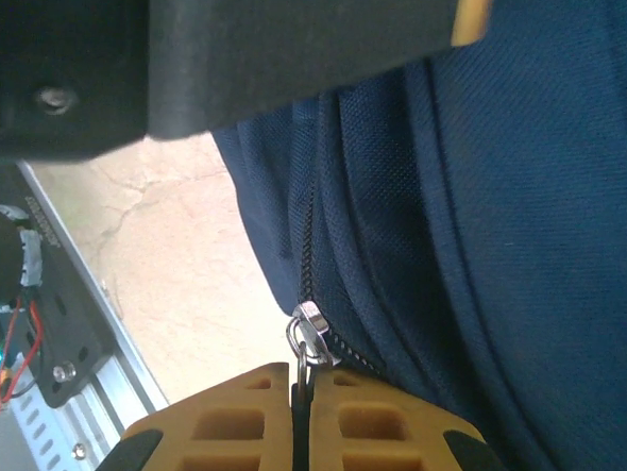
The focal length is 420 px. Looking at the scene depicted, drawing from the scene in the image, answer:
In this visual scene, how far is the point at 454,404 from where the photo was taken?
3.10 inches

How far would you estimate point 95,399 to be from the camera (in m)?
0.25

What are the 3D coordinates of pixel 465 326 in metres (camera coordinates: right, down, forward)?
(0.028, 0.017, 0.079)

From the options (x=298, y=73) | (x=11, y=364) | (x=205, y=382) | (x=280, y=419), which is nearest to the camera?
(x=298, y=73)

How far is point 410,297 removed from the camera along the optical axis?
0.262ft

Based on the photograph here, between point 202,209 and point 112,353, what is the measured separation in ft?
0.35

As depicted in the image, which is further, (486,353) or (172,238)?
(172,238)

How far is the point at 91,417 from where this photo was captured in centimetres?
25.4

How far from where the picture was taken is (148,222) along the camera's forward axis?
0.23 m

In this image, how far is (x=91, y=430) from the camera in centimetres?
25.4

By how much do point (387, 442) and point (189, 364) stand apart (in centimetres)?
18.0

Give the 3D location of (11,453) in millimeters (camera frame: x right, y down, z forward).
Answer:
(-217, 156, 293)

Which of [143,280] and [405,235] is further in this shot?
[143,280]

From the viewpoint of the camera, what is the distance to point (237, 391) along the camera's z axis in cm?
7.6

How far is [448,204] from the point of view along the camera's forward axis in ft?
0.25

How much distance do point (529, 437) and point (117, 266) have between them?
226 mm

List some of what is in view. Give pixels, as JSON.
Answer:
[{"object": "zipper track", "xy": [309, 250]}]

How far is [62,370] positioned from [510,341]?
263mm
